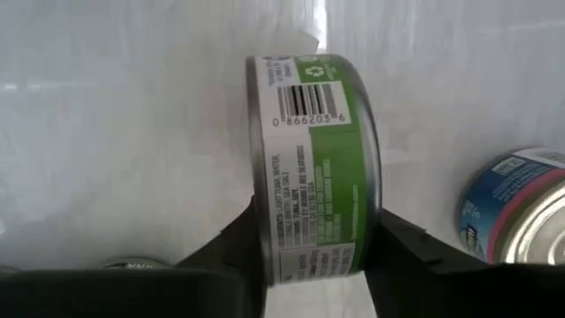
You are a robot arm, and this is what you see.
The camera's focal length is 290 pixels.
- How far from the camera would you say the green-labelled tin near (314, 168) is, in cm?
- The green-labelled tin near (314, 168) is at a depth of 7.0 cm.
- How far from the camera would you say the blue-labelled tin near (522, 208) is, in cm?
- The blue-labelled tin near (522, 208) is at a depth of 13.6 cm.
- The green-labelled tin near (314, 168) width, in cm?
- Side to side, the width of the green-labelled tin near (314, 168) is about 3.2 cm.
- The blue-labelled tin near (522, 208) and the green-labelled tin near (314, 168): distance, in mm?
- The blue-labelled tin near (522, 208) and the green-labelled tin near (314, 168) are 127 mm apart.
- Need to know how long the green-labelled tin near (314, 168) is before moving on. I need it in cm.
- The longest measurement of the green-labelled tin near (314, 168) is around 6.5 cm.
